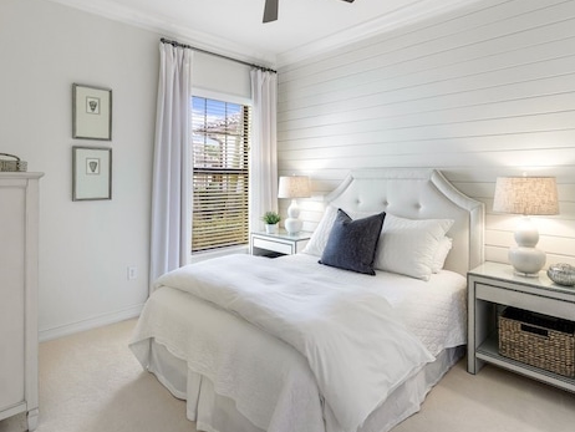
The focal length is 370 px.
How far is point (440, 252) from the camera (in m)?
2.816
